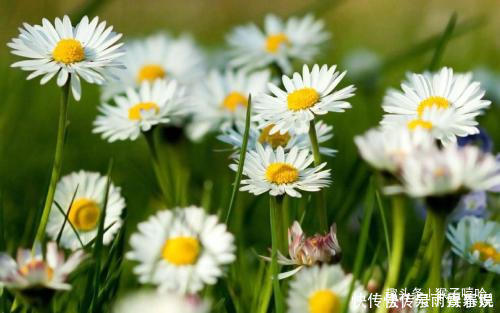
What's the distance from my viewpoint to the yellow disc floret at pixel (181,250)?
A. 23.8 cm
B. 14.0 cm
A. 23.8 cm
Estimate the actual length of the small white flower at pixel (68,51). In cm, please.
2.6 cm
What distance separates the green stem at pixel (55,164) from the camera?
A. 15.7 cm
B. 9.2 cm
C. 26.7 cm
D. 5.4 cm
C. 26.7 cm
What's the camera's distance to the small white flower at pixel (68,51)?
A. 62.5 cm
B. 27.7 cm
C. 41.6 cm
B. 27.7 cm
